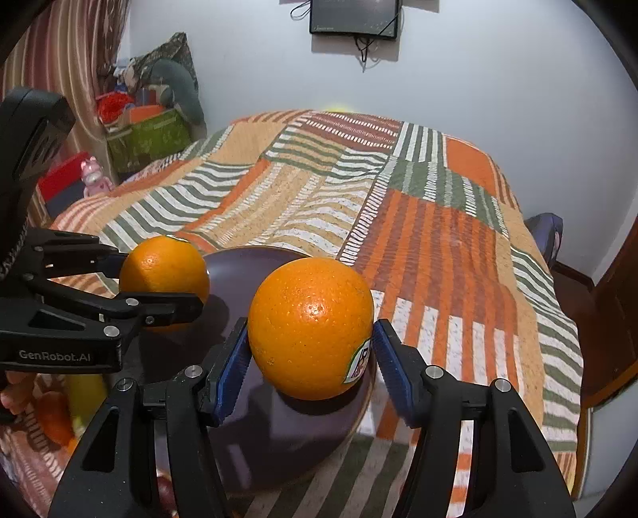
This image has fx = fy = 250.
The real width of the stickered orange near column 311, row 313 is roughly 5.3 cm.
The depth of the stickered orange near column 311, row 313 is 9.3 cm.
